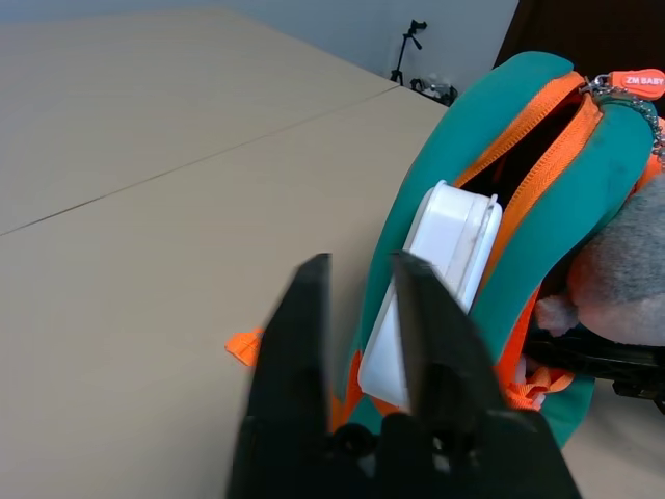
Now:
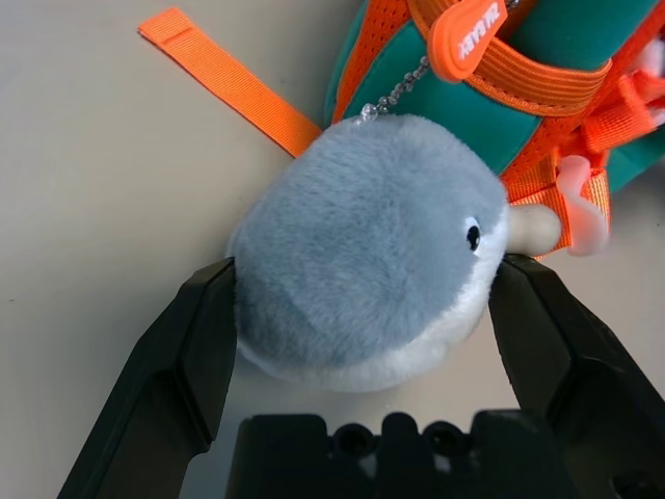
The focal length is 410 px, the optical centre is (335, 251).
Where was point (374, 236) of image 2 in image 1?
out of view
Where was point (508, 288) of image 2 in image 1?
on the gripper
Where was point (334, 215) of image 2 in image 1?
out of view
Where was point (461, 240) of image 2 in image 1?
out of view
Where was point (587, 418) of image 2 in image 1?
on the gripper
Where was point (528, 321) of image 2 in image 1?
on the gripper
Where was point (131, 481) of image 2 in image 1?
on the gripper
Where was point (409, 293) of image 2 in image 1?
out of view
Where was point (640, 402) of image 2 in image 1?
on the gripper
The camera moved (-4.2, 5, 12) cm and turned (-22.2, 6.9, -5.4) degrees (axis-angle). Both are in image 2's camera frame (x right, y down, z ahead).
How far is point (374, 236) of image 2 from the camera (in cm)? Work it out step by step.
Match in image 1: out of view, so can't triangulate
Estimated depth ≈ 10.0 cm
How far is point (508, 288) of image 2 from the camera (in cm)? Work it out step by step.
Match in image 1: it moves with the camera, so can't triangulate
Estimated depth ≈ 10.1 cm
